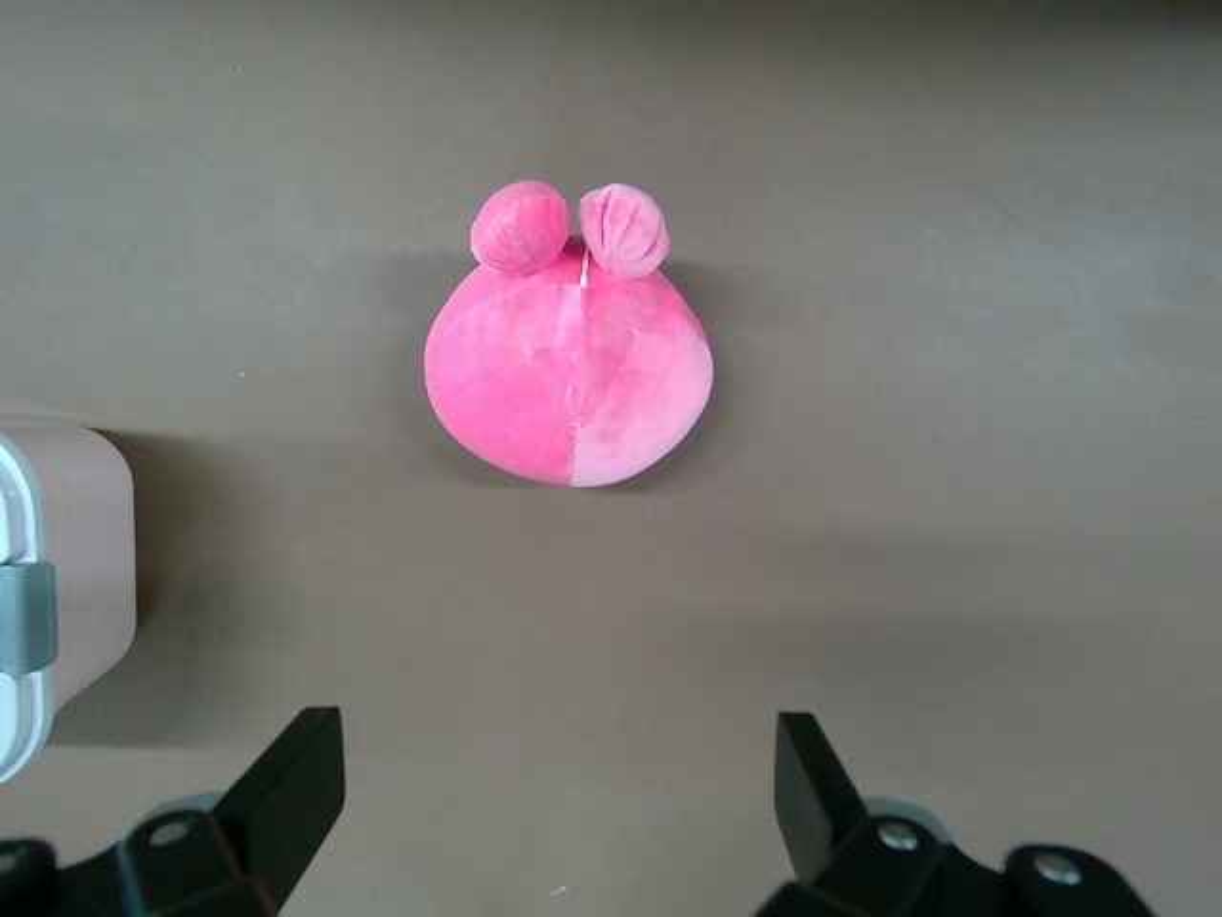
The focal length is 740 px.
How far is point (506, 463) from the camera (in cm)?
47.5
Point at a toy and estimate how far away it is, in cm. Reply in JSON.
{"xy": [566, 354], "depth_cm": 42.8}
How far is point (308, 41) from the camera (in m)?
0.527
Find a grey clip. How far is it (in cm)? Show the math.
Pixel: (27, 583)
Edge pixels: (28, 564), (28, 673)
Apparent span = 673 - 564 = 109 px
True span ≈ 6.4 cm
Distance = focal length * true span / apparent span = 740 * 6.4 / 109 = 43.4 cm
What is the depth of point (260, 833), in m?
0.119
